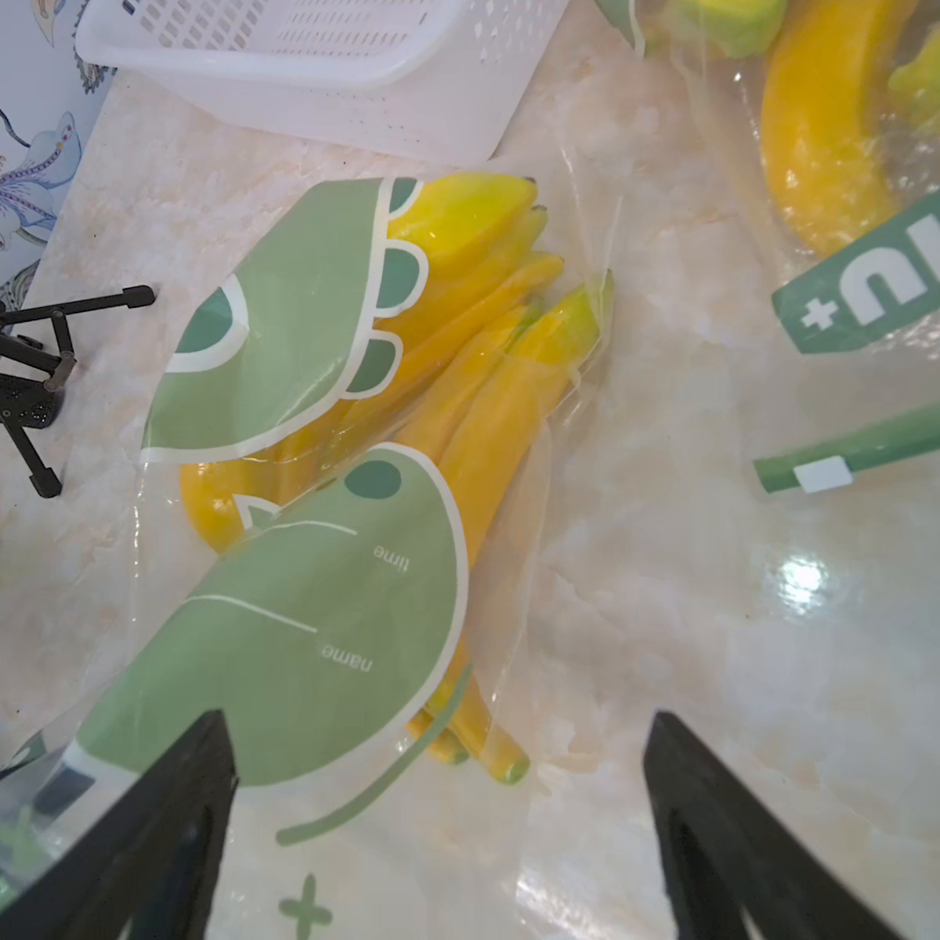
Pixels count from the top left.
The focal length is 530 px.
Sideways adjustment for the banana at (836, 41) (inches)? 4.8 to the right
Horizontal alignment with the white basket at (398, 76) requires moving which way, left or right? left
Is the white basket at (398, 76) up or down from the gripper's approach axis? up
